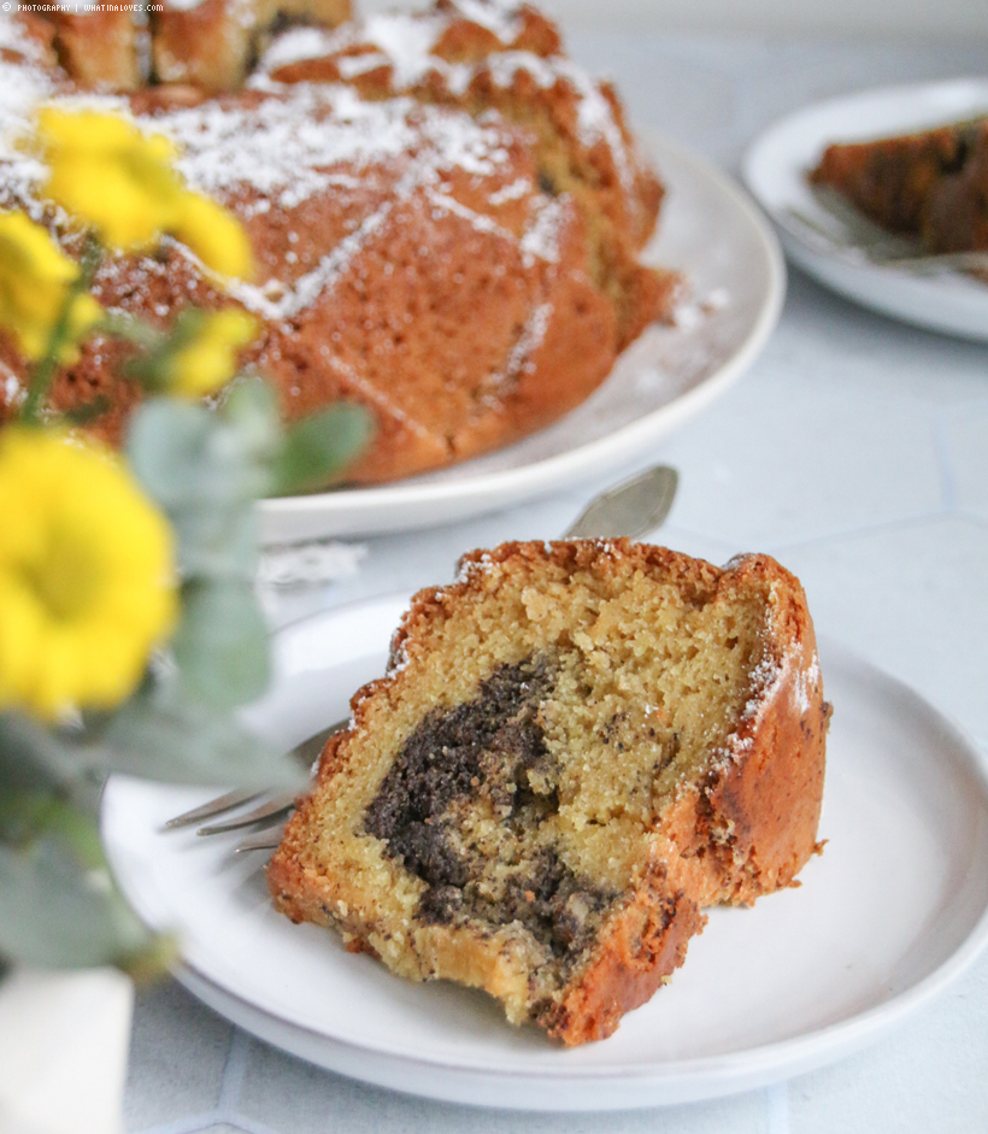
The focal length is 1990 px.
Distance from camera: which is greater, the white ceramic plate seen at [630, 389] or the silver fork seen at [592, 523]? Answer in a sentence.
The white ceramic plate is farther.
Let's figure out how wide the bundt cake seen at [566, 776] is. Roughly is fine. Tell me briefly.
12cm or so.
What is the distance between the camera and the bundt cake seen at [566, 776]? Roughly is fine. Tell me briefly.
Estimated at 39cm.
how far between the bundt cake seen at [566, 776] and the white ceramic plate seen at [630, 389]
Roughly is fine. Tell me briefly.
Around 19cm.
